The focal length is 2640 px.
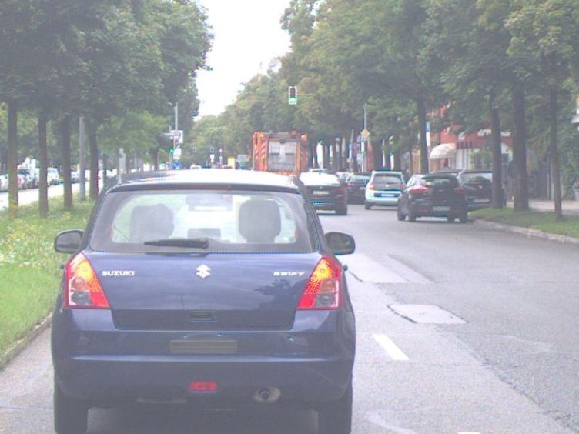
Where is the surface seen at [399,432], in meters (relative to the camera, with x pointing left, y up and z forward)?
(-0.63, -1.24, 15.33)

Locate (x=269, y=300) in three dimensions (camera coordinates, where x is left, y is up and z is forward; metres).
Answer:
(0.11, -0.43, 13.81)

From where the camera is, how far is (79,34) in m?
42.9

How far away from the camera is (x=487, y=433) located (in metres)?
15.4

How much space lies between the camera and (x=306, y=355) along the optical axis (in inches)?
540

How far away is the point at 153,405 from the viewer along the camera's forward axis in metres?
13.7

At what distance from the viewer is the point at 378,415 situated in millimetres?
16286

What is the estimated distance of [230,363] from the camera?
13.7m

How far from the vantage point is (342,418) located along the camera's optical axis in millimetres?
13921

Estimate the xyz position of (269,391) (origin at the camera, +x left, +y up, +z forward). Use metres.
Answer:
(0.10, -0.90, 13.78)

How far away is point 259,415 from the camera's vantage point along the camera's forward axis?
14441mm

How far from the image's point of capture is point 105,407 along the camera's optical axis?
13768mm
